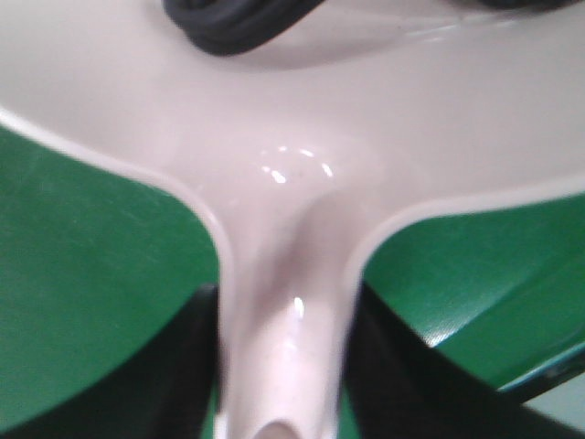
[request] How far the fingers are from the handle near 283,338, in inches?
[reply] About 0.6in
